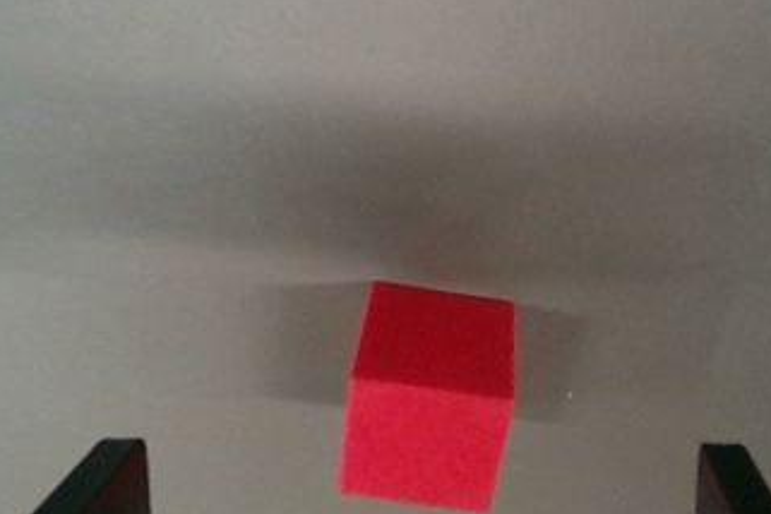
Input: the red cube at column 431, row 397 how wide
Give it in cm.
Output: 3.3 cm or so.
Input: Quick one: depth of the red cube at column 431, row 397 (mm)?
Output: It's roughly 193 mm from the lens.
